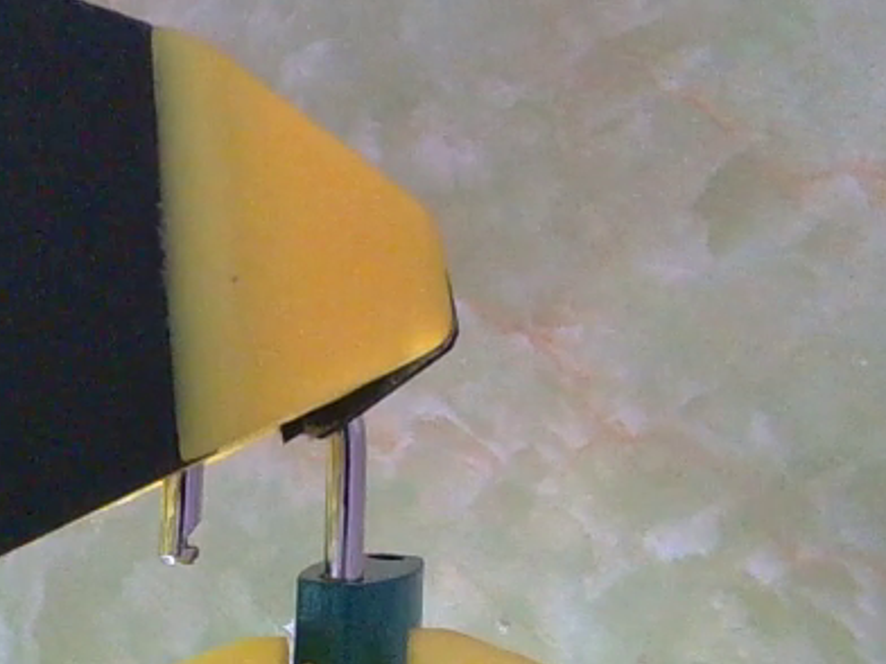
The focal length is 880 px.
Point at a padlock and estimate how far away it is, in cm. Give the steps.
Pixel: (358, 601)
Opposite edges: (297, 623), (412, 628)
Size in the image = √((412 − 297)² + (628 − 623)²) = 115 px
Real size ≈ 1.2 cm
Distance from the camera = focal length × real size ÷ size in the image = 880 × 1.2 ÷ 115 = 9.2 cm
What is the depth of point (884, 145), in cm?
15.9
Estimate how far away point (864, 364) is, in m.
0.155
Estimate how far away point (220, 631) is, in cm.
20.7
